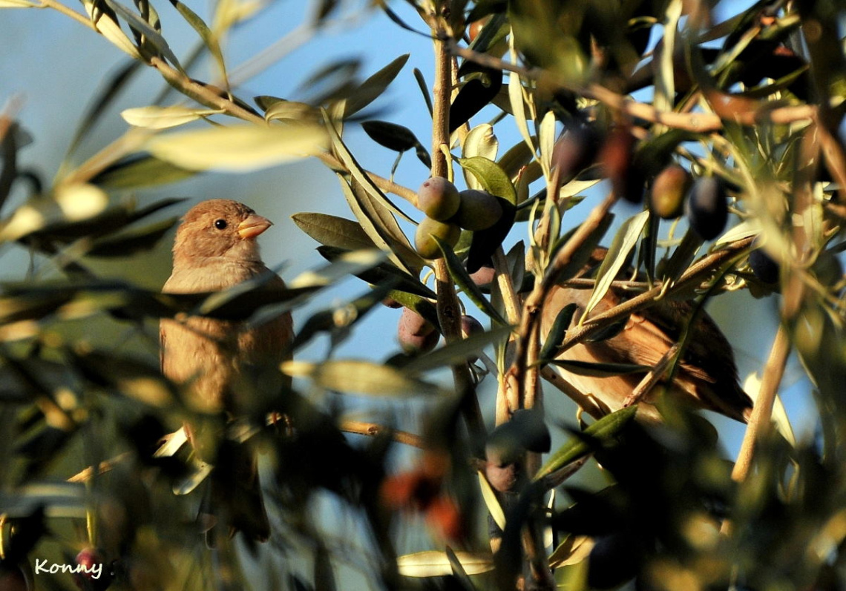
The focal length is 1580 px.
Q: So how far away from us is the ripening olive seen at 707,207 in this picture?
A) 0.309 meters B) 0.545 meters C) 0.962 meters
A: B
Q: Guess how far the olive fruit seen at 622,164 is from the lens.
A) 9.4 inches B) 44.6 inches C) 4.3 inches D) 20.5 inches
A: D
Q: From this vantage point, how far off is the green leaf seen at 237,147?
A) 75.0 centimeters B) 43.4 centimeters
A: B
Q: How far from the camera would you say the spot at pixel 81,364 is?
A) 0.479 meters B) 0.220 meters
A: A
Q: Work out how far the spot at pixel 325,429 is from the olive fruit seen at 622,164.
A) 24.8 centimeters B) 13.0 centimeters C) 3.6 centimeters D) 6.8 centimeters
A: B
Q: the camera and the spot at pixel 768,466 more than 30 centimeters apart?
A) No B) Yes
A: B
